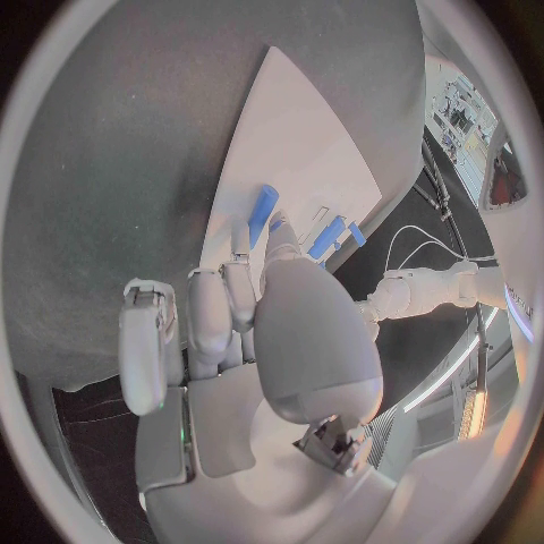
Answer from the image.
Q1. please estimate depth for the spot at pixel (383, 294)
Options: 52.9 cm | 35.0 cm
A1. 35.0 cm

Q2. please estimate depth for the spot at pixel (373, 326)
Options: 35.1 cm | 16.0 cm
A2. 35.1 cm

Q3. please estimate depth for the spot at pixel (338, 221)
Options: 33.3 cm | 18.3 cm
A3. 18.3 cm

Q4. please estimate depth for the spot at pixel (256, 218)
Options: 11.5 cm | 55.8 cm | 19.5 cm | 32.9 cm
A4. 11.5 cm

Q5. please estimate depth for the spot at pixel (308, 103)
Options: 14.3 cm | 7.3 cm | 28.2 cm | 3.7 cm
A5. 7.3 cm

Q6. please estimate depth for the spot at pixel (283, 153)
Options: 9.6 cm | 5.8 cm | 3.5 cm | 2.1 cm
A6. 9.6 cm

